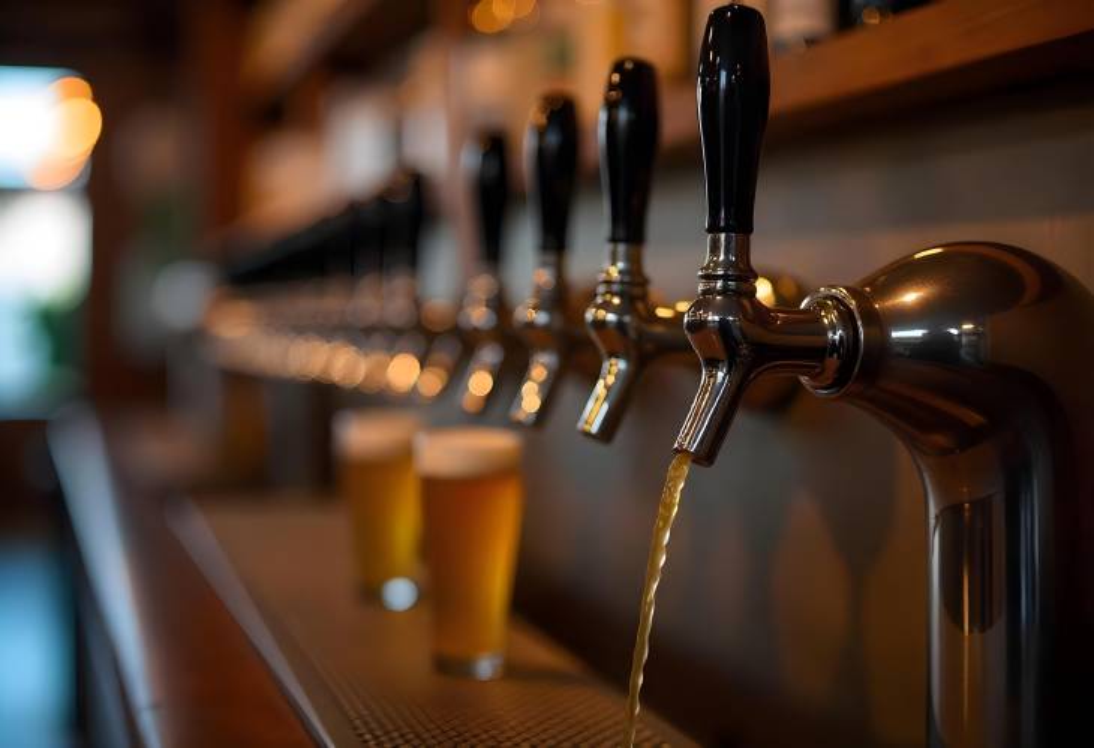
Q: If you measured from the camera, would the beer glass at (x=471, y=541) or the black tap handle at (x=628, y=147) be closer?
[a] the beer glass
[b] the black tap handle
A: b
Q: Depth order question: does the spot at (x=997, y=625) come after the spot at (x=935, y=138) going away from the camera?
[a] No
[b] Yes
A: a
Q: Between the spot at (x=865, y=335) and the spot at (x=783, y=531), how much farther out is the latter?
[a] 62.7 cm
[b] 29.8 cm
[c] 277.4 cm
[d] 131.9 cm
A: b
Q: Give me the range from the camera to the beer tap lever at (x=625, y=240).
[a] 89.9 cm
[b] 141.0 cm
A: a
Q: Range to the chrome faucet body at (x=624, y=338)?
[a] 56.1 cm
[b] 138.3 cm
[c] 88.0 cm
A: c
